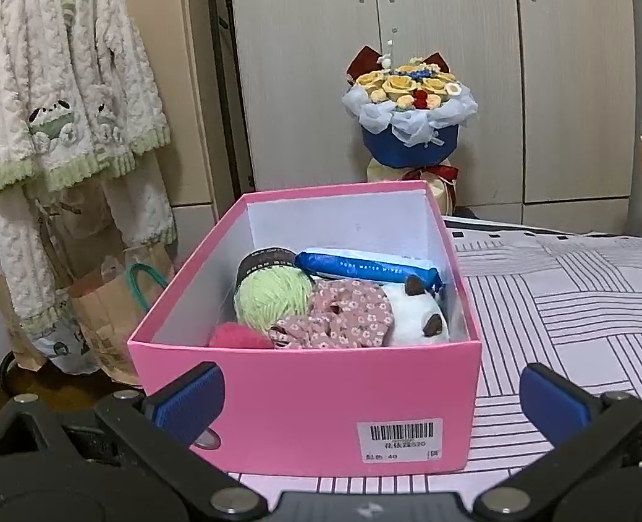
> The point at 280,352 is how far from the camera, in cm?
23.9 cm
> the depth at the point at 385,464, in cm?
27.4 cm
> Which is farther out, the point at 514,279 or the point at 338,500?
the point at 514,279
